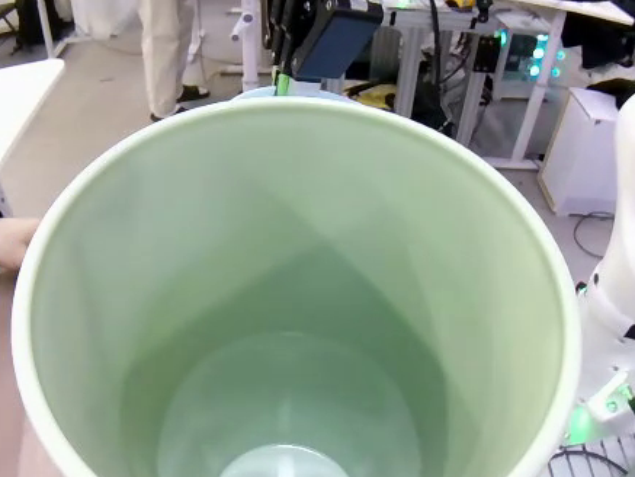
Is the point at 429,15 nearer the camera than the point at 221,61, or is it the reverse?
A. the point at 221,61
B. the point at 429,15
B
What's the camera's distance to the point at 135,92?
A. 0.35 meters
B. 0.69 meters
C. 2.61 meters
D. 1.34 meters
C
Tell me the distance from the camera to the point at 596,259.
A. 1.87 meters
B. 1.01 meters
A
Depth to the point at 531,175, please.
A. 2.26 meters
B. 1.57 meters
A
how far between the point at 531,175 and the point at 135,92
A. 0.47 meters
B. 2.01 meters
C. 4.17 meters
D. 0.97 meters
B
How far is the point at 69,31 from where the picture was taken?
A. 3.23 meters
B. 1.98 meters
A
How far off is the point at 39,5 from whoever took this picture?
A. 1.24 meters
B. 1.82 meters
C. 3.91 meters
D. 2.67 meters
D
